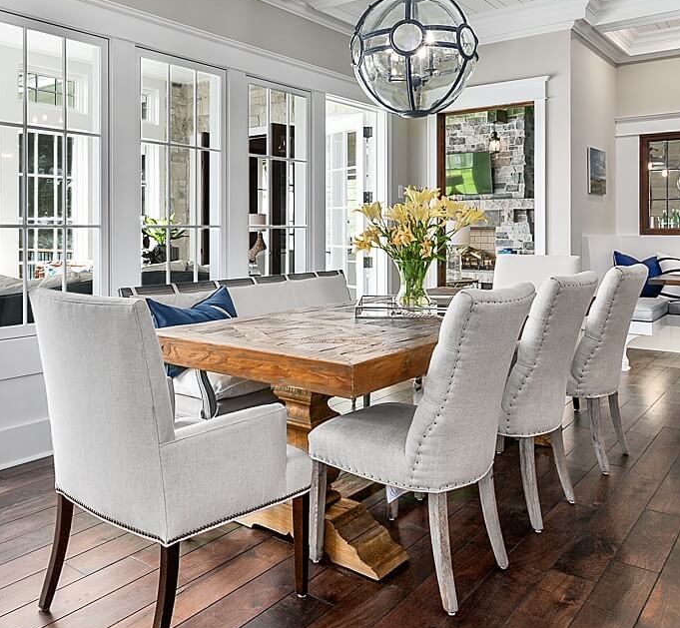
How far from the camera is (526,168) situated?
5.98 metres

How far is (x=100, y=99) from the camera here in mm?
3705

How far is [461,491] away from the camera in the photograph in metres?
3.02

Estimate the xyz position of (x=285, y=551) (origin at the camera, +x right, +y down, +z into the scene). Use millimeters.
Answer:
(-191, 825, 2422)

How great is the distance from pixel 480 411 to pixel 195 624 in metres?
1.01

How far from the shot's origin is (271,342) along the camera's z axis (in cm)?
228

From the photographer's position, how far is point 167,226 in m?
4.16

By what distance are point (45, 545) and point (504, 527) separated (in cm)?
167

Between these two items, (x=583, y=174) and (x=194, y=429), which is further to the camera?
(x=583, y=174)

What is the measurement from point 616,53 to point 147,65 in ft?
15.5

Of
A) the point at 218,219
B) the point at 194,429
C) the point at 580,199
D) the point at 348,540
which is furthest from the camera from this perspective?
the point at 580,199

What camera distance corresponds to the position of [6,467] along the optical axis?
3.34 m

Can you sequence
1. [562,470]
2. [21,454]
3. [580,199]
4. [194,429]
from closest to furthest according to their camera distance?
[194,429] < [562,470] < [21,454] < [580,199]

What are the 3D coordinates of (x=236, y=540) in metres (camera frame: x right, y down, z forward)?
(-0.37, 0.82, 2.51)

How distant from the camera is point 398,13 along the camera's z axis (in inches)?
110

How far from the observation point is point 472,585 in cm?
218

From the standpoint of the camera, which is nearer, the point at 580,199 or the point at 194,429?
the point at 194,429

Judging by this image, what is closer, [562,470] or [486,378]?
[486,378]

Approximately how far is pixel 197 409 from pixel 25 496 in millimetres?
815

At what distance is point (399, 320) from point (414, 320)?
61 mm

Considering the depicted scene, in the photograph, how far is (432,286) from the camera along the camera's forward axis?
6608 millimetres

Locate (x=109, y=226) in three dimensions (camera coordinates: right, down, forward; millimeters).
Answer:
(-1248, -475, 3800)

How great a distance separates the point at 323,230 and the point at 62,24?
2.40m
